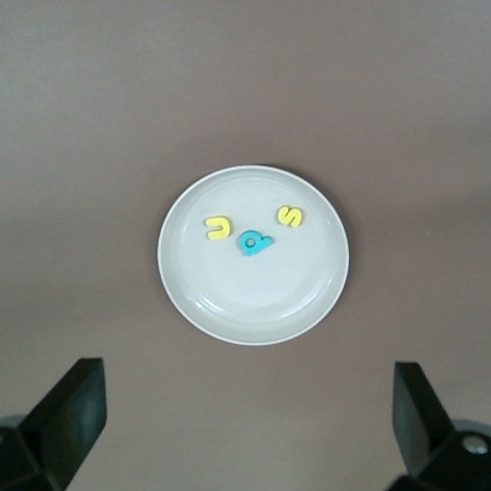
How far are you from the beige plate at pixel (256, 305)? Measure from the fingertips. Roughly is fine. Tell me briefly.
About 384 mm.
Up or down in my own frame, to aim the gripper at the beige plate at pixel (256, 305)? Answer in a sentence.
You'd move down.
